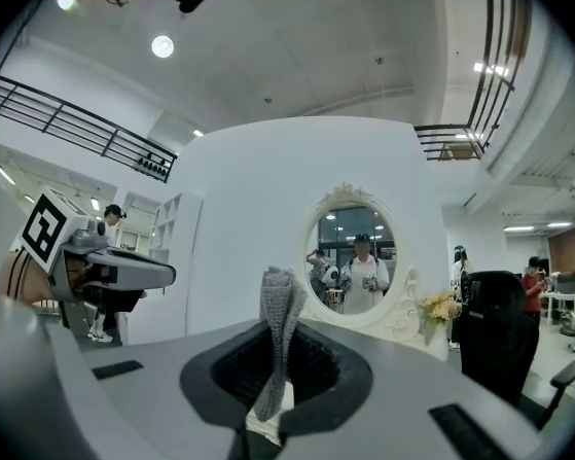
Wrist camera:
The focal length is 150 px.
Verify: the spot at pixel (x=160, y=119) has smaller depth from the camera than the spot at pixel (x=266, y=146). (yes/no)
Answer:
No
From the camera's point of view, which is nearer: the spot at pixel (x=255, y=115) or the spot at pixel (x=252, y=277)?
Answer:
The spot at pixel (x=252, y=277) is in front.
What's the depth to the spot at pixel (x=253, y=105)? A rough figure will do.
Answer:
Depth: 4.1 m.
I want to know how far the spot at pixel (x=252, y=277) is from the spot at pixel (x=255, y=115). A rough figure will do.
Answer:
Estimated: 5.4 m.
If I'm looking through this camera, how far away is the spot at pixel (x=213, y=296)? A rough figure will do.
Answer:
Depth: 1.1 m.
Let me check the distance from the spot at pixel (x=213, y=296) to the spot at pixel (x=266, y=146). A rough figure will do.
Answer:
Around 1.4 m, point to point.
